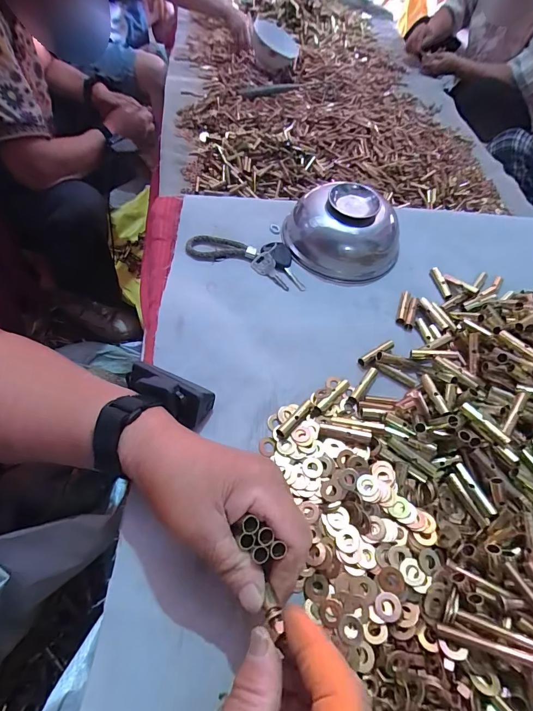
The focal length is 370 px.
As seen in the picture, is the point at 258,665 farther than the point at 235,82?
No

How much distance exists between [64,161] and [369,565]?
80.3cm

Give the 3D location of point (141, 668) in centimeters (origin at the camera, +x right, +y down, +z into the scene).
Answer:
(-7.7, 19.4, 22.9)

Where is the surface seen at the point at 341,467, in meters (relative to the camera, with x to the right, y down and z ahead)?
(0.061, 0.091, 0.300)

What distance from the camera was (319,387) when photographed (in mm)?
346

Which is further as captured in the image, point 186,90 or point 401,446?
point 186,90

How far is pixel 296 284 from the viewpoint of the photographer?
0.412 m

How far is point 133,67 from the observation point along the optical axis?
109.1cm

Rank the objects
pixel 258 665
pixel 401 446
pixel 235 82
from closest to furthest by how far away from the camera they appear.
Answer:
pixel 258 665
pixel 401 446
pixel 235 82

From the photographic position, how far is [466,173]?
96.8 centimetres

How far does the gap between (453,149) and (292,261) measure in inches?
36.19

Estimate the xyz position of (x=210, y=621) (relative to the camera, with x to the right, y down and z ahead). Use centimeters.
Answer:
(-3.7, 17.6, 24.4)

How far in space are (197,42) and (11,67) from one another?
80.4cm

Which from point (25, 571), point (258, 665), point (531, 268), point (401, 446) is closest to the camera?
point (258, 665)

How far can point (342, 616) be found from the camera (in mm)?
248

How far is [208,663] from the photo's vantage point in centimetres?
23.3

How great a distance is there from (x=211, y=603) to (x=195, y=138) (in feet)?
3.057

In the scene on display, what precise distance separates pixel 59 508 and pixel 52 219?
549mm

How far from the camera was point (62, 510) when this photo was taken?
0.359m

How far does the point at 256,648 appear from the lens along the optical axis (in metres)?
0.186

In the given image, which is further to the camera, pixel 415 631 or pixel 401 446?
pixel 401 446

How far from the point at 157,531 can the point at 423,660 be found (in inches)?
7.65

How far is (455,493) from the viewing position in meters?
0.307
